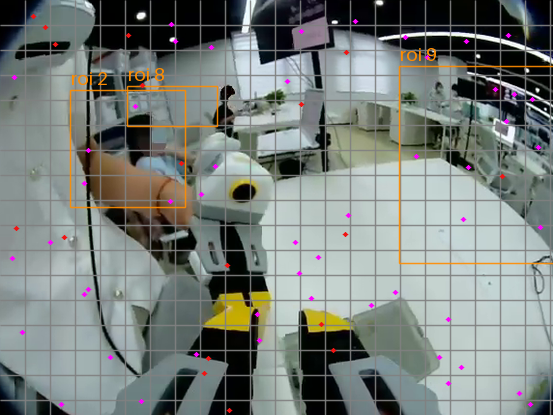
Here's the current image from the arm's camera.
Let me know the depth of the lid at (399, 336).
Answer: Approx. 9.7 in.
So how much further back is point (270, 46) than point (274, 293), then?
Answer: Approx. 15.7 in.
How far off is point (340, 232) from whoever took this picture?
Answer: Approx. 20.8 in.
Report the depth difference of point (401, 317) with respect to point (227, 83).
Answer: Approx. -149.5 in.
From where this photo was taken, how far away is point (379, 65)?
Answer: Approx. 153.3 in.
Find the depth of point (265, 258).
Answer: Approx. 8.2 in.
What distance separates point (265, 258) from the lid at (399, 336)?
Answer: Approx. 10.8 in.
